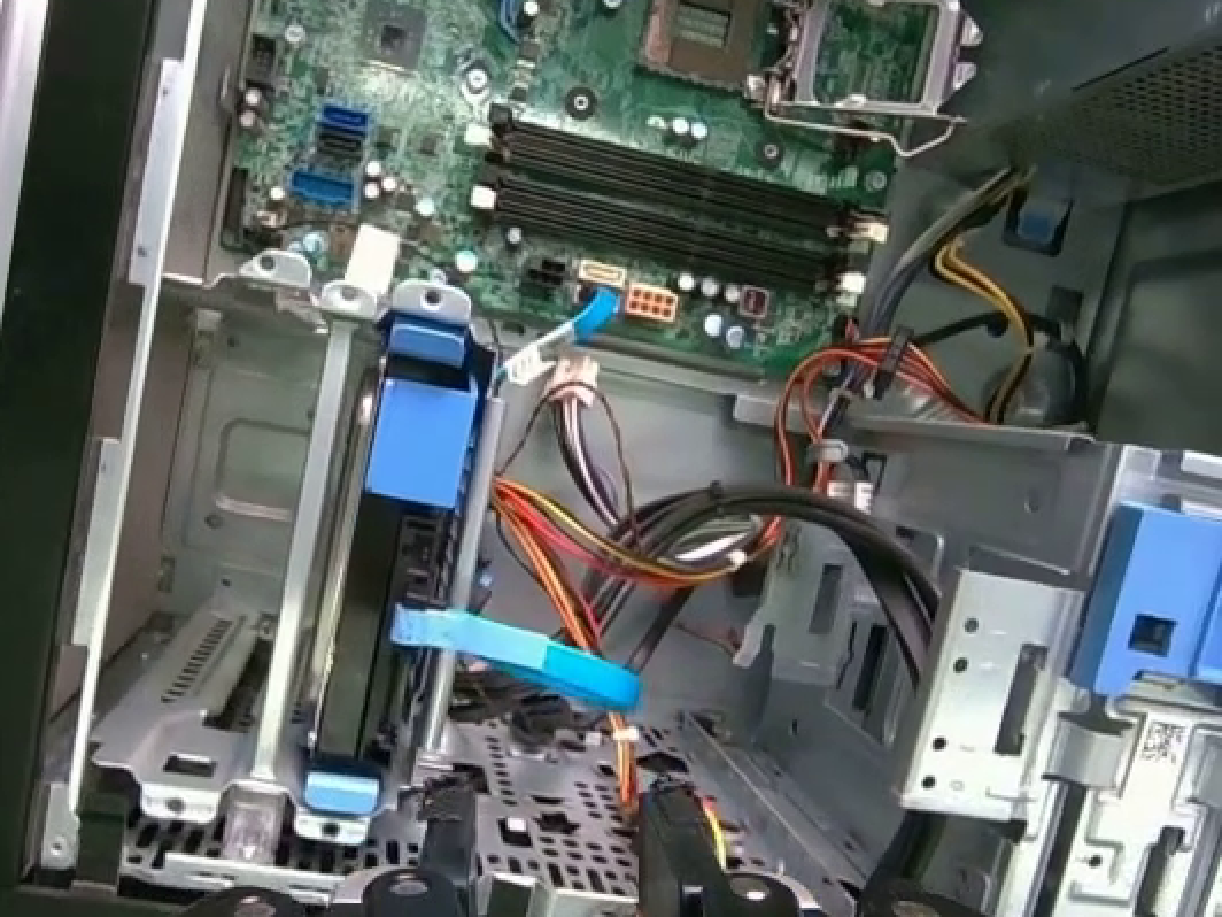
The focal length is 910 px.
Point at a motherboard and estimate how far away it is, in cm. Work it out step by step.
Pixel: (534, 102)
Edge pixels: (250, 35), (894, 164)
Span in the image = sqrt((894 - 250)**2 + (164 - 35)**2) = 657 px
Physical span ~ 24.1 cm
Distance from the camera = focal length * physical span / span in the image = 910 * 24.1 / 657 = 33.4 cm
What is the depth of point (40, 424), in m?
0.18
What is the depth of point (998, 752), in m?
0.22
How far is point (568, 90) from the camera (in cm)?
33.0
